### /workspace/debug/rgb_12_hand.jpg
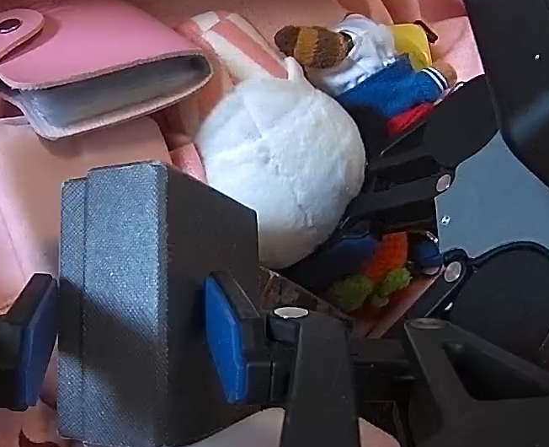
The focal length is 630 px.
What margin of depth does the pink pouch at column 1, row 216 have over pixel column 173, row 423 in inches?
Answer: 2.0 in
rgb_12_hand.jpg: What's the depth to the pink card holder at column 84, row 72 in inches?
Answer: 8.1 in
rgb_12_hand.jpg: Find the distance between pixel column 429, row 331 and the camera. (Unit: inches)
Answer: 3.9 in
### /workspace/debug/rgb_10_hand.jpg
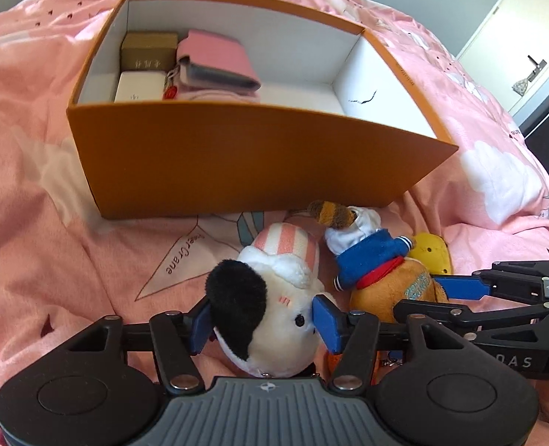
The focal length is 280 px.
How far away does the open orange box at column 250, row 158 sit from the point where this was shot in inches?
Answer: 6.7 in
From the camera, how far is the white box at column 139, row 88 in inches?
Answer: 8.7 in
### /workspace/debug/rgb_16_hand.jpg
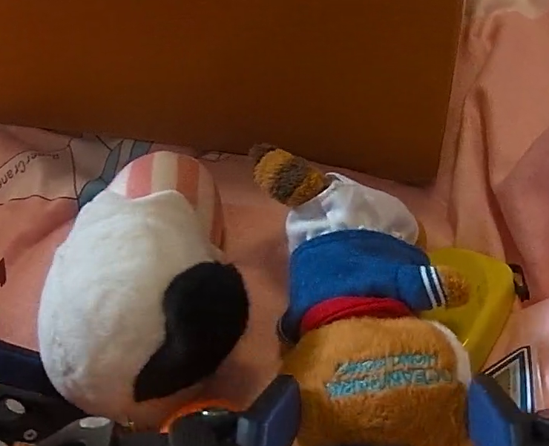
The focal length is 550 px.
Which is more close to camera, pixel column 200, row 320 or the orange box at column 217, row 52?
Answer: Pixel column 200, row 320
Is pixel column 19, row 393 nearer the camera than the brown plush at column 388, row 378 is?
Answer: Nope
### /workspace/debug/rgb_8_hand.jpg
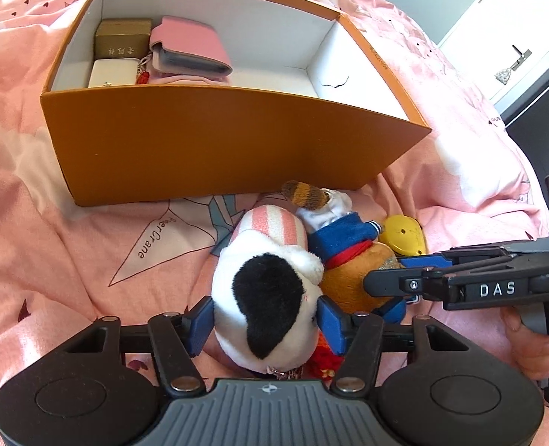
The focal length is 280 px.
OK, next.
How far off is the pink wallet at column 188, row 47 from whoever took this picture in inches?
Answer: 8.4 in
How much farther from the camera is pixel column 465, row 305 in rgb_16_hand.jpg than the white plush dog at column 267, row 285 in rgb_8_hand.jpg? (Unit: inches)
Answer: 2.2 in
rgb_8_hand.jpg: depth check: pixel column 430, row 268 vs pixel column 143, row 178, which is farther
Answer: Pixel column 143, row 178
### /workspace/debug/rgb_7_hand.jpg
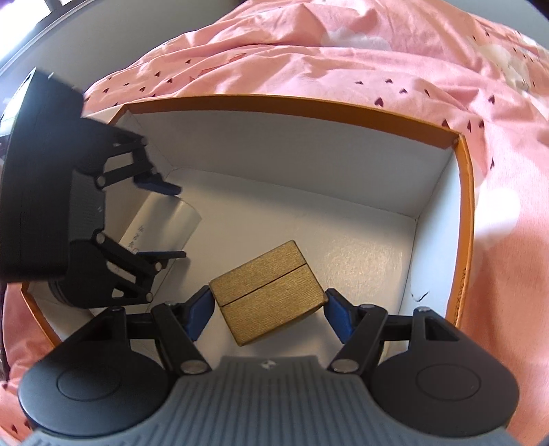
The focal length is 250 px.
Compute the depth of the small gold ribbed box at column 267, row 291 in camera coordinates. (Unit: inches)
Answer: 5.2 in
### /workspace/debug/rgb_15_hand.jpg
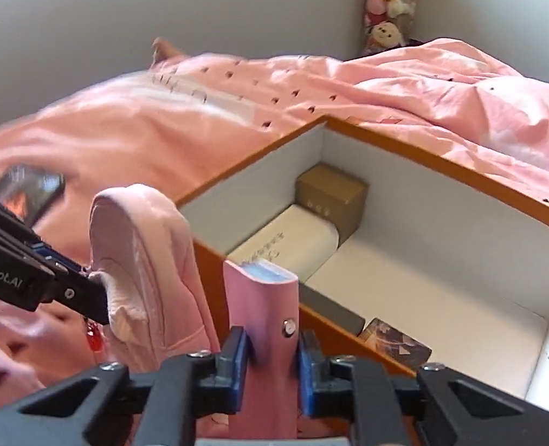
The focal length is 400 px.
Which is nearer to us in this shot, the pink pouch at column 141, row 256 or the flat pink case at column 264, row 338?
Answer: The flat pink case
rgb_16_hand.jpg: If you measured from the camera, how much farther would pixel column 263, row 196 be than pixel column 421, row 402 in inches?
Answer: 5.1 in
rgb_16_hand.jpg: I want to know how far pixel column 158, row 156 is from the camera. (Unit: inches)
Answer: 9.0 in
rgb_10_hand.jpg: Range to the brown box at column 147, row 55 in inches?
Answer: 8.7 in
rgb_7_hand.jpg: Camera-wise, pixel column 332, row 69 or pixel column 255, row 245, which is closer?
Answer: Pixel column 255, row 245
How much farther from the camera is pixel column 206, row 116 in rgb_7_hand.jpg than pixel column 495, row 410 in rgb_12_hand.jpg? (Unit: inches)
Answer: 4.6 in
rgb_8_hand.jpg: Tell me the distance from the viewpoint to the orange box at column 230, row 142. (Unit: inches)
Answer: 6.8 in
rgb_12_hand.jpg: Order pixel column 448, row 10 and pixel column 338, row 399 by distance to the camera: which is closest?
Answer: Pixel column 338, row 399
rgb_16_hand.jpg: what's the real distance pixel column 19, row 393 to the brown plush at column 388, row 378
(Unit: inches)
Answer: 5.1 in
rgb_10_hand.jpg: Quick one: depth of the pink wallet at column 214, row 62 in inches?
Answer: 8.6 in
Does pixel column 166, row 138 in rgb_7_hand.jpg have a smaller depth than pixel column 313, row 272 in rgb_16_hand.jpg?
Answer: Nope
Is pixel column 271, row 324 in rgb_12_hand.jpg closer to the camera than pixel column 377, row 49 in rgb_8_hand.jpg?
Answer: Yep
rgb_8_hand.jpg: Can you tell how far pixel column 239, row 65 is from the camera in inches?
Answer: 12.8 in
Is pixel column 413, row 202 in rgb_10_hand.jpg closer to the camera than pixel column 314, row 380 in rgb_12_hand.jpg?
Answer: Nope
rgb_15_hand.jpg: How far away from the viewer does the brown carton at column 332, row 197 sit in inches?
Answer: 15.1 in
